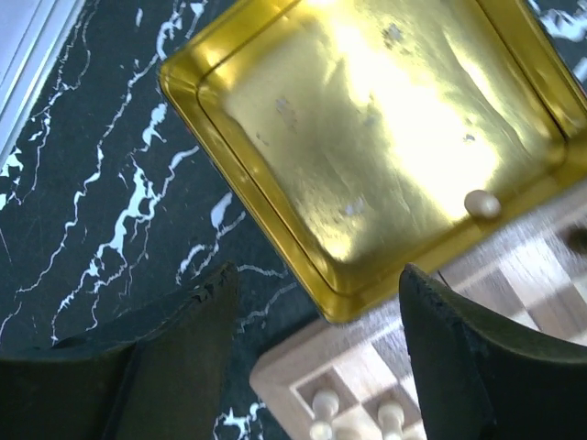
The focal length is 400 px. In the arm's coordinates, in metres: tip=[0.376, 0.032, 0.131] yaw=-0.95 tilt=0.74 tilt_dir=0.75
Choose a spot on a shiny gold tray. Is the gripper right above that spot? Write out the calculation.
Shiny gold tray: at (369, 107)
Where the gripper would land: (337, 227)
Gap right in the image: about 0.019 m
Gap up in the image: about 0.074 m
Image right, in the arm's axes = (cos(yaw), sin(yaw)) = (cos(-0.95), sin(-0.95)) = (0.582, -0.813)
Image up, in the arm's axes = (-sin(yaw), cos(yaw)) = (0.813, 0.582)
Move = gap right * image right + gap up * image up = 0.019 * (0.582, -0.813) + 0.074 * (0.813, 0.582) = (0.071, 0.028) m
Target = tip + move = (0.376, 0.032) + (0.071, 0.028) = (0.447, 0.060) m
Length of the move = sqrt(0.071^2 + 0.028^2) = 0.076 m
Lined up (within 0.02 m)? 0.076 >= 0.02, so no
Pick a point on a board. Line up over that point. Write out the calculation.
Board: at (545, 283)
Where the gripper would land: (337, 227)
Gap right in the image: about 0.121 m
Gap up in the image: about -0.027 m
Image right, in the arm's axes = (cos(yaw), sin(yaw)) = (cos(-0.95), sin(-0.95)) = (0.582, -0.813)
Image up, in the arm's axes = (-sin(yaw), cos(yaw)) = (0.813, 0.582)
Move = gap right * image right + gap up * image up = 0.121 * (0.582, -0.813) + (-0.027) * (0.813, 0.582) = (0.048, -0.114) m
Target = tip + move = (0.376, 0.032) + (0.048, -0.114) = (0.424, -0.082) m
Length of the move = sqrt(0.048^2 + (-0.114)^2) = 0.124 m
Lined up before the move (within 0.02 m)? 0.124 >= 0.02, so no
